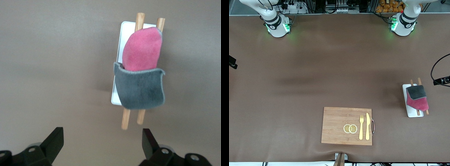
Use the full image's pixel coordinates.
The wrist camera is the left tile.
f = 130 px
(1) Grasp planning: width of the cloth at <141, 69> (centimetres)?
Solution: Around 7.2 centimetres.
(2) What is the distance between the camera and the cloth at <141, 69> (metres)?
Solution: Around 0.263 metres.
